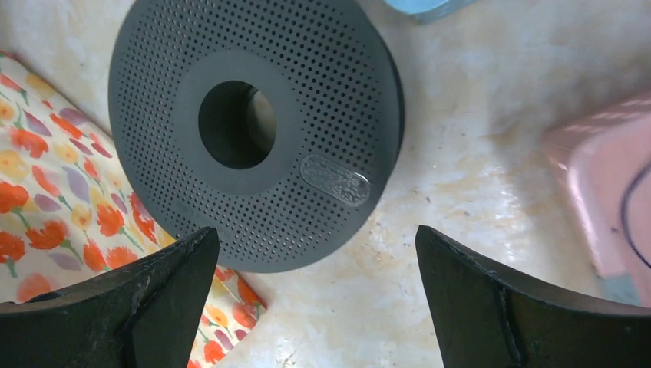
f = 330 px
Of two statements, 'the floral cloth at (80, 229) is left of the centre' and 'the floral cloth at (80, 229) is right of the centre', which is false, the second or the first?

The second.

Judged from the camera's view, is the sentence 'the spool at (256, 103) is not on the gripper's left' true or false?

False.

